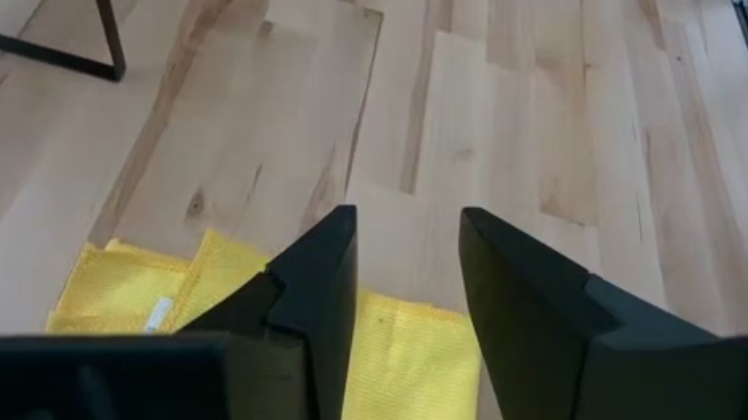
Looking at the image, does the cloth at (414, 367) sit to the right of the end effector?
Yes.
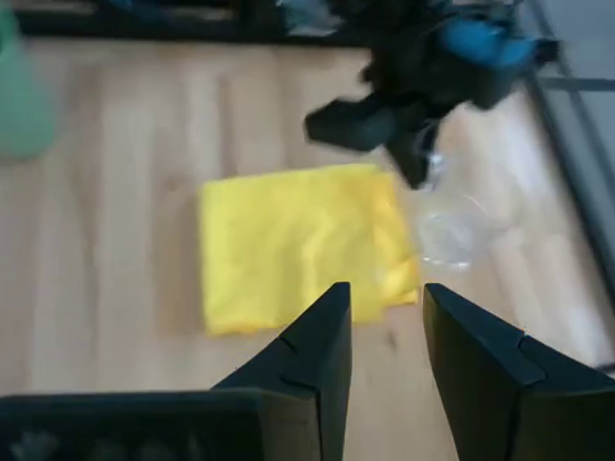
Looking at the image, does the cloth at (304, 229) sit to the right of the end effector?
No.
